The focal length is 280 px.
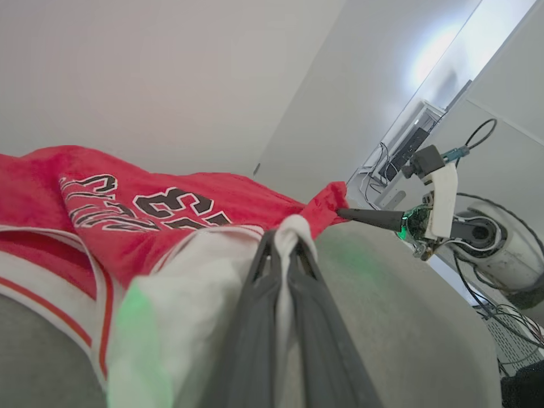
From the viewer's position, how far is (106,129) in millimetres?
410

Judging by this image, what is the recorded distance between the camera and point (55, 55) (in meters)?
0.310

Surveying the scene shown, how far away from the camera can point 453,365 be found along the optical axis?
311mm

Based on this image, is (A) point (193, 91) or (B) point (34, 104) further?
(A) point (193, 91)

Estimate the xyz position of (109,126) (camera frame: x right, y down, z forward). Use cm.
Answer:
(-23.6, -11.3, 40.9)

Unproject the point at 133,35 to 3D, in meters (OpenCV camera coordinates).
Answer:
(-0.175, -0.212, 0.346)

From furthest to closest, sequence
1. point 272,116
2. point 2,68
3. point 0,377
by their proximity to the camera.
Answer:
point 272,116
point 2,68
point 0,377

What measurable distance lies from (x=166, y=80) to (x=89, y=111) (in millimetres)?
113

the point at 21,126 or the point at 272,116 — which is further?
the point at 272,116

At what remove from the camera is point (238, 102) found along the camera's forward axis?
54.0cm

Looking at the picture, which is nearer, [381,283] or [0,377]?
[0,377]

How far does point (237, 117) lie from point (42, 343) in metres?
0.481

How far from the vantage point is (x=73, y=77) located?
13.32 inches

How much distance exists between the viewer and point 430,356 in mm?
298

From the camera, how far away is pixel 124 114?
16.20 inches

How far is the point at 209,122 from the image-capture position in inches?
20.77

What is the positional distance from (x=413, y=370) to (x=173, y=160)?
18.97 inches

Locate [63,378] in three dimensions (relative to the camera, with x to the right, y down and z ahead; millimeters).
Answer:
(-112, 93, 151)

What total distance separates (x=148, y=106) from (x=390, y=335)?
0.445 meters

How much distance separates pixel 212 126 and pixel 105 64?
212 millimetres

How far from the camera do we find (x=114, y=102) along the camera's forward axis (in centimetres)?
39.1

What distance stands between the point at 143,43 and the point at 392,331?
1.511ft

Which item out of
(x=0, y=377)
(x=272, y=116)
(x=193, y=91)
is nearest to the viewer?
(x=0, y=377)
